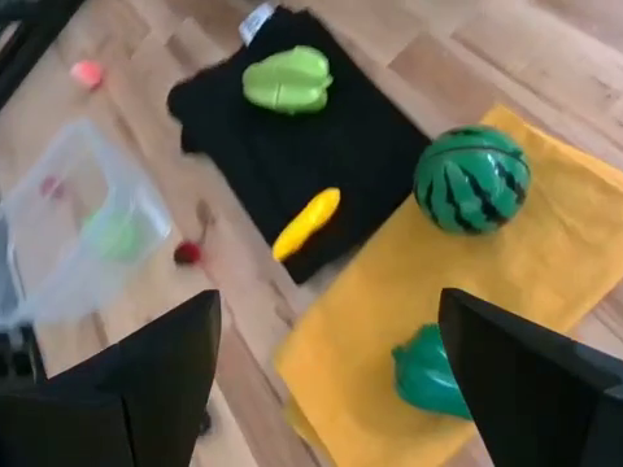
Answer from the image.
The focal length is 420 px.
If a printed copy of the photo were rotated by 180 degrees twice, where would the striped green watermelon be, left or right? right
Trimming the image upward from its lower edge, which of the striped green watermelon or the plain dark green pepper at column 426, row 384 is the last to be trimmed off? the striped green watermelon
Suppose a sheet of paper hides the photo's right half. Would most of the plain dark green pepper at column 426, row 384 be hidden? yes
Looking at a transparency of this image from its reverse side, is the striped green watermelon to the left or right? left
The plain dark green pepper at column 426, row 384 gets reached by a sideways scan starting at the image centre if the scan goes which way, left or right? right
